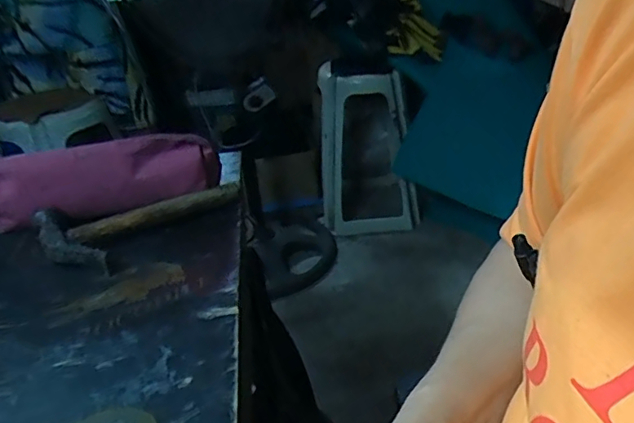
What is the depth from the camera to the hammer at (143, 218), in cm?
52.7
